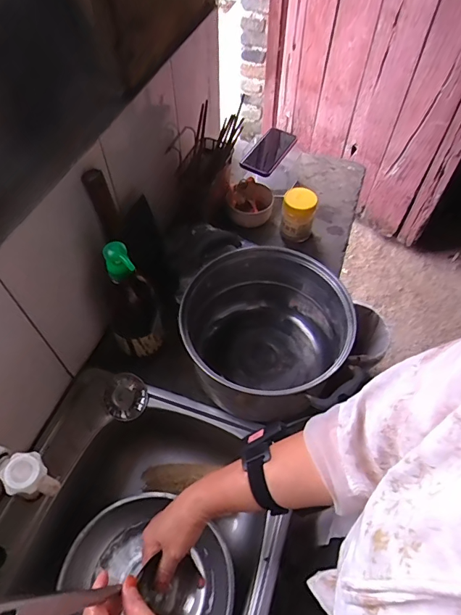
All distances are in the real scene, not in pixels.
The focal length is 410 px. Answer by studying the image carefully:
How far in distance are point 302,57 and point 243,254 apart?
1474 mm

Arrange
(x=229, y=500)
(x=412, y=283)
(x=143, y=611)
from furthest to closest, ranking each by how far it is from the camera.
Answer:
(x=412, y=283)
(x=229, y=500)
(x=143, y=611)

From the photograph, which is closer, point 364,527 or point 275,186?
point 364,527

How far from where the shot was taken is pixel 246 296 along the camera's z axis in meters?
0.80

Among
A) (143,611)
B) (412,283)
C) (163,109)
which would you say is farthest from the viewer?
(412,283)

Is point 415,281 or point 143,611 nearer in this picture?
point 143,611

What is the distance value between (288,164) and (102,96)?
0.67 metres

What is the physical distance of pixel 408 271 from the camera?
2112mm

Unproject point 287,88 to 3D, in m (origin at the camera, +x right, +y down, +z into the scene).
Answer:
(0.271, -1.041, 1.948)

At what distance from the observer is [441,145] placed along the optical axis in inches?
68.59

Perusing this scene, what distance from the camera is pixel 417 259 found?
213.9cm

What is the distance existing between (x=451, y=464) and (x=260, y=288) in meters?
0.56

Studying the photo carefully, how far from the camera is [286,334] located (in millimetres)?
812

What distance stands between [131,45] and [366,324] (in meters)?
1.18

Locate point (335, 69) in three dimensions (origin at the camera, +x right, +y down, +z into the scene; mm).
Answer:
(443, -1003, 1729)

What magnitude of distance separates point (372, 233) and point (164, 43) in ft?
5.39

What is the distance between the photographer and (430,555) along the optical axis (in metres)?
0.24

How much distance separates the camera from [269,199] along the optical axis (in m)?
1.02

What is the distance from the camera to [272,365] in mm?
773

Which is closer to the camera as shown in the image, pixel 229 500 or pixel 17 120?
pixel 229 500

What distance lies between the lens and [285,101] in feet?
6.56

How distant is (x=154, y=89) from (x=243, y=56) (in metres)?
1.46

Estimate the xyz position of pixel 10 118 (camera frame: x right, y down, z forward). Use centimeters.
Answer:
(-28.0, -24.0, 52.0)
